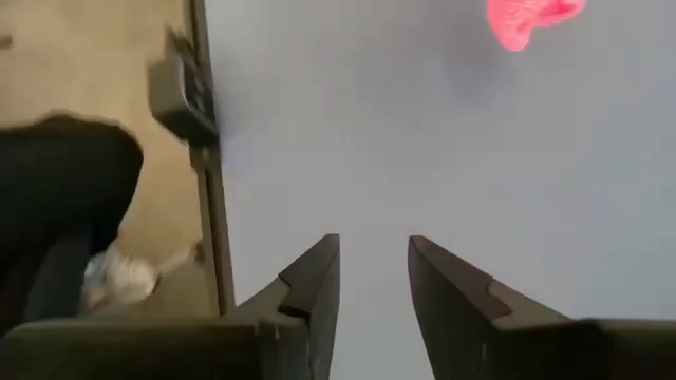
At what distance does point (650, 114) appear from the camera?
239 millimetres

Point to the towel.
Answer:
(528,21)

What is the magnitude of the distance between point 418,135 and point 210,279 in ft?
0.598

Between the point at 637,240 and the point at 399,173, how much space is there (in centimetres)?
15.6

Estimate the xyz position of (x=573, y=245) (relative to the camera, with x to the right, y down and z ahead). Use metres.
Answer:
(0.153, 0.036, 0.221)

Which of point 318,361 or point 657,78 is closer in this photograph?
point 318,361

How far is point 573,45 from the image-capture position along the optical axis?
0.265 metres

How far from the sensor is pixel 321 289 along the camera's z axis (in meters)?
0.069

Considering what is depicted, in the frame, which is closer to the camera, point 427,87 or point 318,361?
point 318,361

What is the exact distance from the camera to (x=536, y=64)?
10.45 inches

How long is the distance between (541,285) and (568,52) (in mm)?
183

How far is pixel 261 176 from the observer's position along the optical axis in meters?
0.259

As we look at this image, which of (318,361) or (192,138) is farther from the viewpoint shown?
(192,138)

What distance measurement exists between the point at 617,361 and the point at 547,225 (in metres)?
0.222

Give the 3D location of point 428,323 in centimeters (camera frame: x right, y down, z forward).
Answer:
(2.3, 3.3, 8.5)

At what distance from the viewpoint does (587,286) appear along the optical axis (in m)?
0.210

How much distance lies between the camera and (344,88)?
0.277 m

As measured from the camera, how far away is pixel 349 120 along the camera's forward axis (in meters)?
0.268
